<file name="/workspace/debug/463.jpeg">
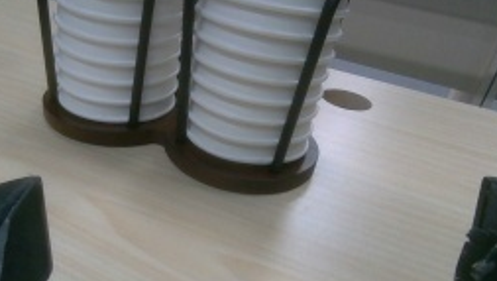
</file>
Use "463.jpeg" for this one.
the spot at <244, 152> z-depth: 256 mm.
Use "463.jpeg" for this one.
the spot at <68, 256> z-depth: 192 mm.
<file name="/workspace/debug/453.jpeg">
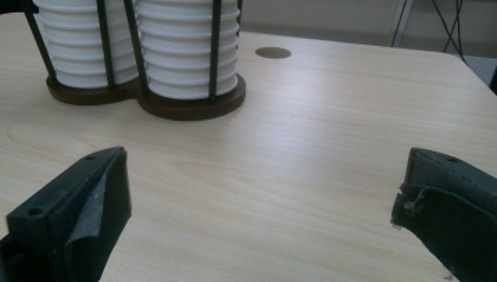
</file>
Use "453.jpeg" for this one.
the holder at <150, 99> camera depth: 263 mm.
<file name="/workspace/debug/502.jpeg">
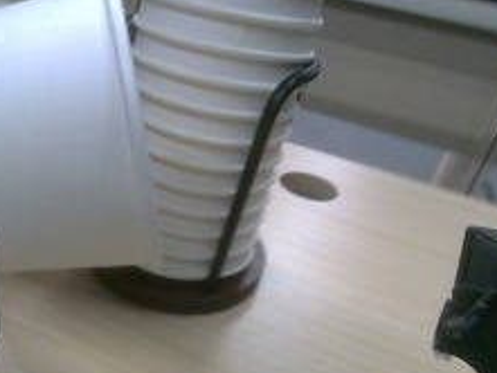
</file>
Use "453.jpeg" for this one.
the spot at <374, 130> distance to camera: 257 mm.
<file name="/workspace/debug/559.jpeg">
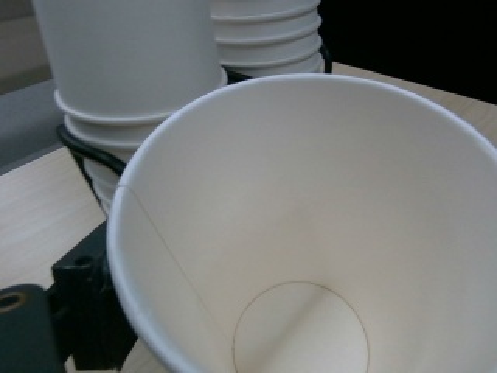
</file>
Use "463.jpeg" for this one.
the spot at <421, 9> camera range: 1511 mm.
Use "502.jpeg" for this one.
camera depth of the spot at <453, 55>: 1513 mm.
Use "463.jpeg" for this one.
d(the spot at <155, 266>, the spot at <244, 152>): 89 mm.
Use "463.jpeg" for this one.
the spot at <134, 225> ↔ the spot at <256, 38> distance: 116 mm.
